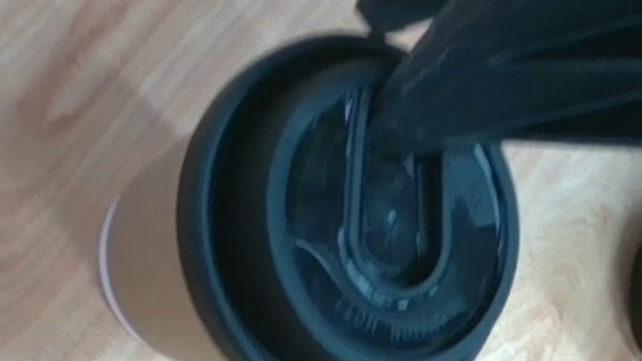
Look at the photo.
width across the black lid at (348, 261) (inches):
3.1
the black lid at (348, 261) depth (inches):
7.7
